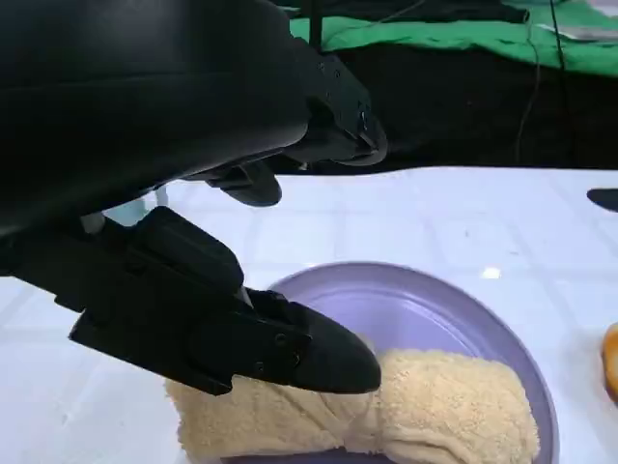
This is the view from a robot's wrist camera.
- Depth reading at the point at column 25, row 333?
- 28.7cm
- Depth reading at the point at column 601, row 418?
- 22.4cm
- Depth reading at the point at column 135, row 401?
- 23.9cm
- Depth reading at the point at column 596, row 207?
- 41.3cm
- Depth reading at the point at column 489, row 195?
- 43.9cm
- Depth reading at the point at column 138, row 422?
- 22.8cm
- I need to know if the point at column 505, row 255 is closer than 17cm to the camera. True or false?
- False
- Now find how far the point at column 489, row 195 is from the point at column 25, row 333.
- 46.6cm
